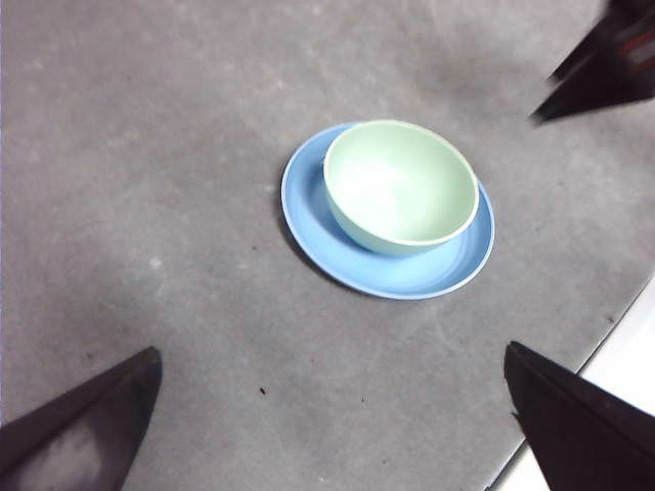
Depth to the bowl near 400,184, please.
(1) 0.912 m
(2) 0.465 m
(2) 0.465 m
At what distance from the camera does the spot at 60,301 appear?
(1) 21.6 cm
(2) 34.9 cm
(2) 34.9 cm
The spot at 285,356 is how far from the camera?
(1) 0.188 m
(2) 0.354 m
(2) 0.354 m
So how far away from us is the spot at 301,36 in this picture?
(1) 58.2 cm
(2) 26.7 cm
(1) 58.2 cm
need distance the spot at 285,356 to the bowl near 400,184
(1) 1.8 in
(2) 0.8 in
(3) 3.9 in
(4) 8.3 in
(4) 8.3 in
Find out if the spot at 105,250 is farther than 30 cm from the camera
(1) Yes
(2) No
(1) Yes
